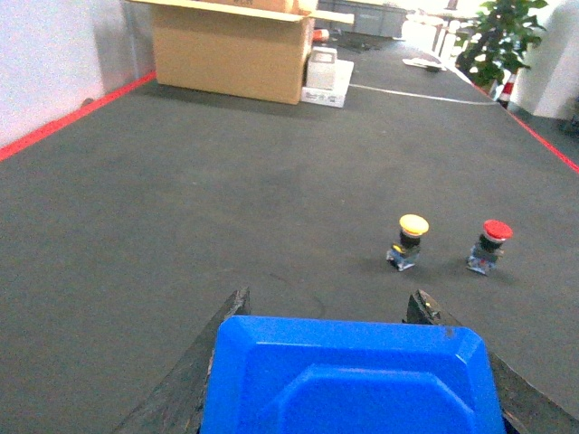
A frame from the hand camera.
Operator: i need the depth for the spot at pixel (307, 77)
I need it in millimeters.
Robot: About 1160 millimeters
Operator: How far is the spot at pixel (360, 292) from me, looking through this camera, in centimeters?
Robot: About 50.1 centimeters
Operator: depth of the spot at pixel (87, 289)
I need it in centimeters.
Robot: About 45.8 centimeters
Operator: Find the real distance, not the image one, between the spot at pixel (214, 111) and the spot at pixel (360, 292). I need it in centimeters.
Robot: About 74.7 centimeters
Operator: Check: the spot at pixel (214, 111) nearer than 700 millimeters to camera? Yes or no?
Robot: No
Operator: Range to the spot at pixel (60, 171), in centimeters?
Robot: About 68.7 centimeters
